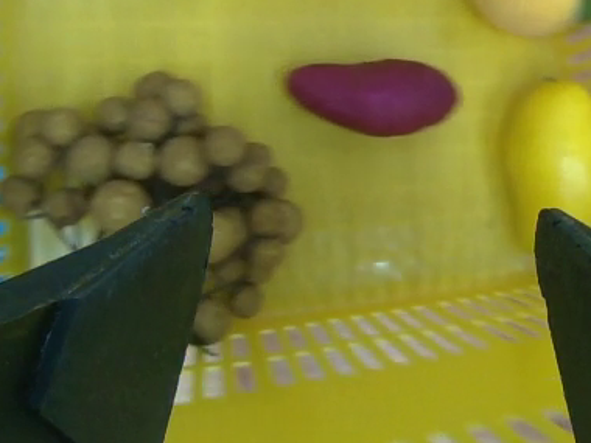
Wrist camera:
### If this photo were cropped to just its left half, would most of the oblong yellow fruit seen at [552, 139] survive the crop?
no

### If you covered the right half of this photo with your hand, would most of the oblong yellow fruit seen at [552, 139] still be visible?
no

